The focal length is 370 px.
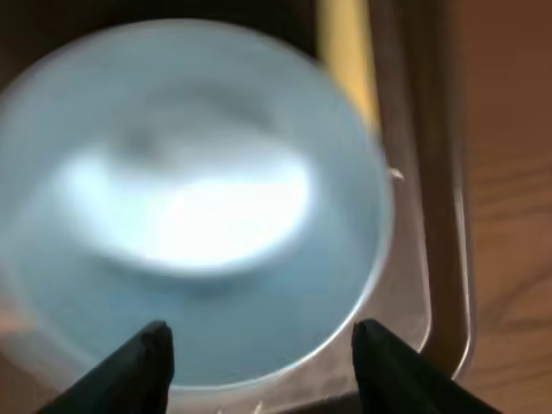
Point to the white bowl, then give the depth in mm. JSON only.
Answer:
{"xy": [177, 207], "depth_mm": 152}

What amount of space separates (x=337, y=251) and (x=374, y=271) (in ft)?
0.098

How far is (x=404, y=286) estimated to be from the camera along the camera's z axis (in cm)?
18.1

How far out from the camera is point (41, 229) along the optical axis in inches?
5.49

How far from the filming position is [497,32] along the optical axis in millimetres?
155

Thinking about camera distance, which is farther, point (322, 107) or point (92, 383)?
point (322, 107)

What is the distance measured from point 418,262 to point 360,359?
0.328 feet

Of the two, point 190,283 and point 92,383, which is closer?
point 92,383

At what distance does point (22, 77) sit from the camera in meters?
0.133

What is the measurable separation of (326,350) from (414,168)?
97 millimetres

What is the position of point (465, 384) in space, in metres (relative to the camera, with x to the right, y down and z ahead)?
(0.104, 0.098, 0.209)

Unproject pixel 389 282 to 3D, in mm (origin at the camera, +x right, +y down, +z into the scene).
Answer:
(53, 36, 179)

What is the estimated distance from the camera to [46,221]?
0.140m

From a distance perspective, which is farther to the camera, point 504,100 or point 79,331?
point 504,100

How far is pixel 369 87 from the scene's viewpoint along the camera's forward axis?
0.488 feet

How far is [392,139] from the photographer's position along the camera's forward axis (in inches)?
6.22

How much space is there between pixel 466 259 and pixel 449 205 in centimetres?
3.1

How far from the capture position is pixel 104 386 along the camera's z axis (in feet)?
0.197
